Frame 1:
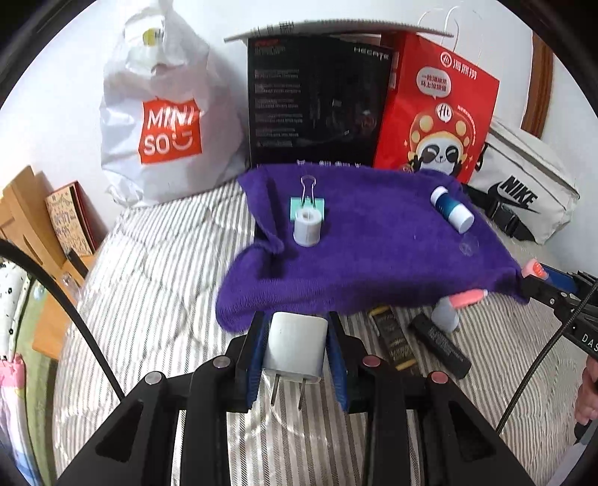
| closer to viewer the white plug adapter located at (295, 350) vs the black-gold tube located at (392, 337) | the white plug adapter |
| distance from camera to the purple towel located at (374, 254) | 24 centimeters |
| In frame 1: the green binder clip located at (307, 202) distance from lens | 27 centimeters |
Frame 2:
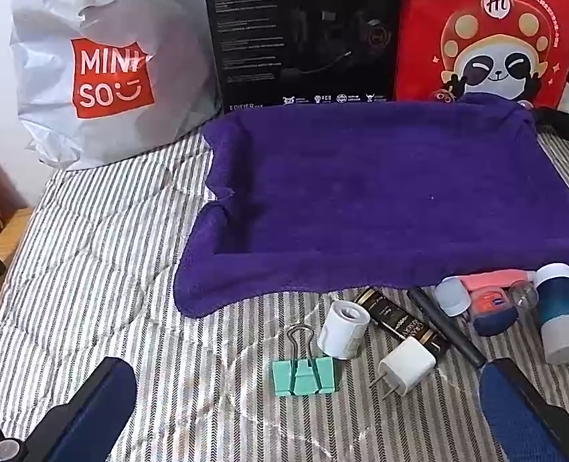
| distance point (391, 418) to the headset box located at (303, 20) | 39 centimeters |
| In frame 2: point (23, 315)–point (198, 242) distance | 19 centimeters |
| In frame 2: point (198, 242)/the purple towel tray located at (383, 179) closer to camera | point (198, 242) |
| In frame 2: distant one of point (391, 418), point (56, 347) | point (56, 347) |
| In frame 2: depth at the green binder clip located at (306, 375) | 27 centimeters |
